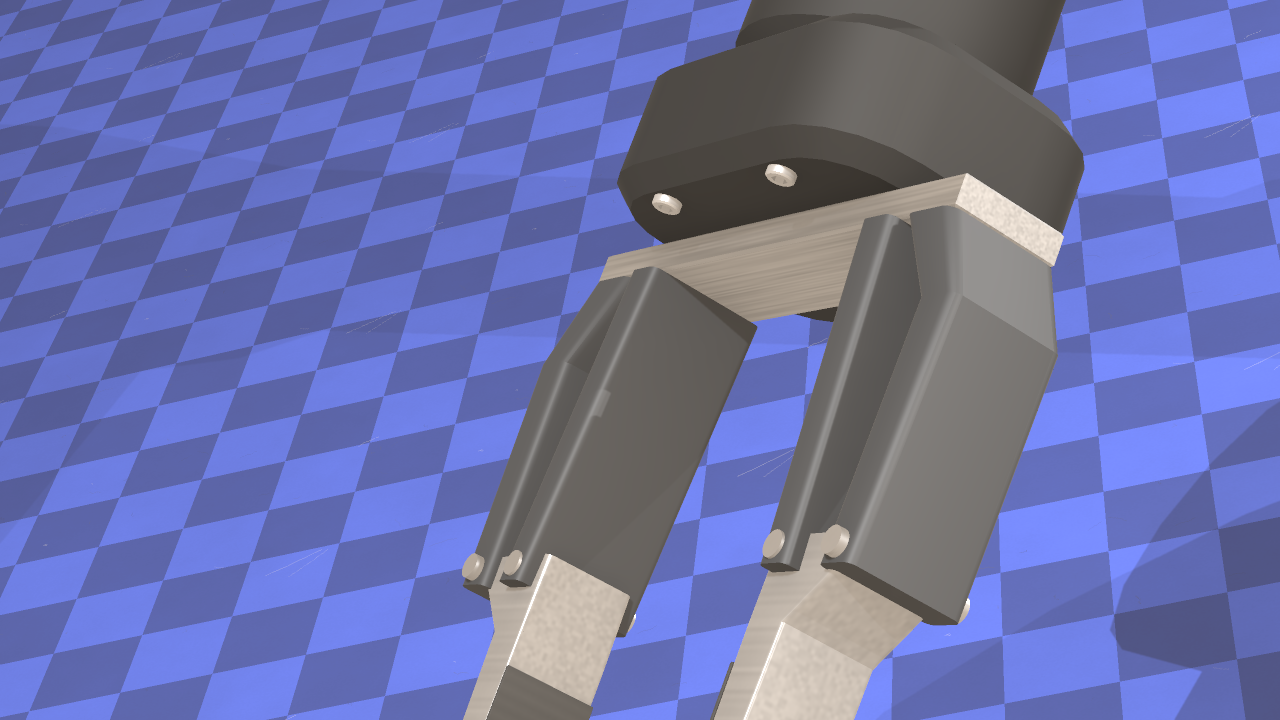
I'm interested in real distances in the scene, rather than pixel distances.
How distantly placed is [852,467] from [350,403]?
0.742m

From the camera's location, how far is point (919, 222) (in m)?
0.463

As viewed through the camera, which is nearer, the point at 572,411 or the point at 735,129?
the point at 735,129

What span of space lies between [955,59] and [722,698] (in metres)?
0.107

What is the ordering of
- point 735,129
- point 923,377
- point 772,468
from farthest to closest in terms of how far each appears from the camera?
point 772,468, point 735,129, point 923,377

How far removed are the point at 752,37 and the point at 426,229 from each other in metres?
0.799

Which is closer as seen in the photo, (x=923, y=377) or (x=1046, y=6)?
(x=923, y=377)

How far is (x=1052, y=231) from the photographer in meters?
0.468

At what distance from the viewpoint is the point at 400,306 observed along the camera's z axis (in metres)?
1.247

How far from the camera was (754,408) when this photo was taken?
1.090 m

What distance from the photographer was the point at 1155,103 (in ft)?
3.946

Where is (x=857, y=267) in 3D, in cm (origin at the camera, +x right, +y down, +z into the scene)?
(3.3, -1.4, 47.0)

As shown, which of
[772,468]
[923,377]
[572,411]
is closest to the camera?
[923,377]

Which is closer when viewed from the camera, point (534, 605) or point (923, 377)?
point (923, 377)

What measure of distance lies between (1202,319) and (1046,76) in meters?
0.227

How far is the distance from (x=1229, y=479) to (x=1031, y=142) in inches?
19.64

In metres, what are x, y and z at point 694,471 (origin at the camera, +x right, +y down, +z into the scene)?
(0.009, 0.019, 0.532)

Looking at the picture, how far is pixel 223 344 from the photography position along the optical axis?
1.265m

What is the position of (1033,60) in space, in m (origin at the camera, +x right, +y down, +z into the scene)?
(0.065, -0.050, 0.511)

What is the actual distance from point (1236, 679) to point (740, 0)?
24.12 inches

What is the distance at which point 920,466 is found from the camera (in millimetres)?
442

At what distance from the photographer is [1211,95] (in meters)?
1.195

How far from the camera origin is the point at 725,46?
137.8 cm
